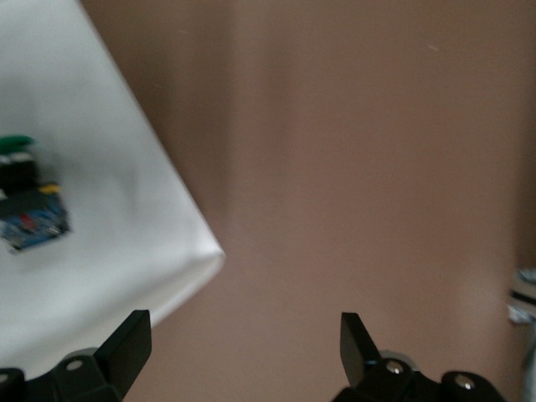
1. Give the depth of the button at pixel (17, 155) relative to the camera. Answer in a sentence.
The distance from the camera to the button at pixel (17, 155) is 247 mm.
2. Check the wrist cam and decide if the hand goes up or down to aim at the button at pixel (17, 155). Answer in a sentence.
As shown by the wrist cam, the gripper reaches the button at pixel (17, 155) in aim by moving up.
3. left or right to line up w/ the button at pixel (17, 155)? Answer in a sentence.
Horizontally, the button at pixel (17, 155) is offset from the gripper to the left.
